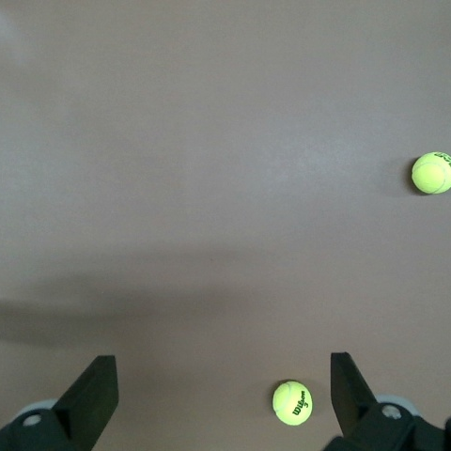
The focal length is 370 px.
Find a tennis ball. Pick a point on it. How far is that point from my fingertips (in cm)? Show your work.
Where the fingertips would meet: pixel (224, 359), depth ≈ 16.4 cm
Tennis ball: pixel (291, 402), depth ≈ 60.4 cm
Forward = object depth - fingertip depth = 60.4 - 16.4 = 44.0 cm
Right of the fingertips ≈ 8.3 cm
Down from the fingertips ≈ 23.3 cm
Distance = √(forward² + right² + down²) = √(44.0² + 8.3² + 23.3²) = 50.5 cm
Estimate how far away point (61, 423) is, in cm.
11.3
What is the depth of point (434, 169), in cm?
56.6
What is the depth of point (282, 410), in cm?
60.5
